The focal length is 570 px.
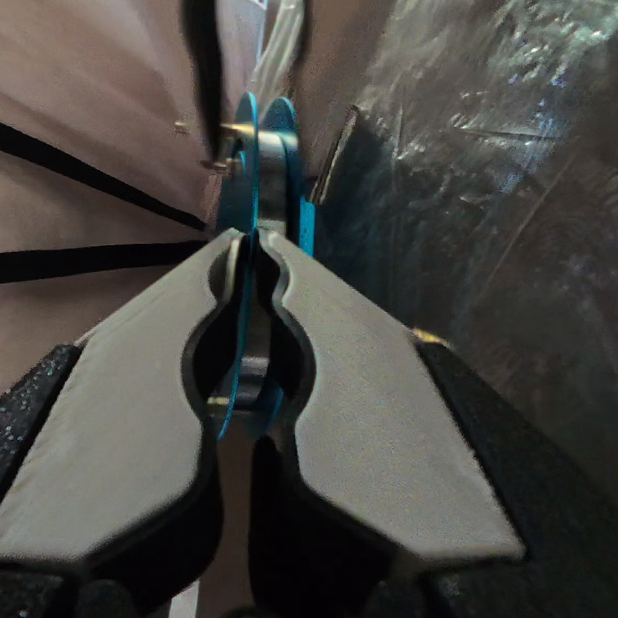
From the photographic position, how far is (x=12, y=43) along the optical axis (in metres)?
0.276

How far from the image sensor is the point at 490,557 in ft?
0.219

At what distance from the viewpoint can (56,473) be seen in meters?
0.071

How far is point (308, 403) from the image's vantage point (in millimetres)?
84

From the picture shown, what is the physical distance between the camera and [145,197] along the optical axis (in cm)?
34.1

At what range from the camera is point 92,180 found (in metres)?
0.311

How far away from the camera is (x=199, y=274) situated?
0.110 metres
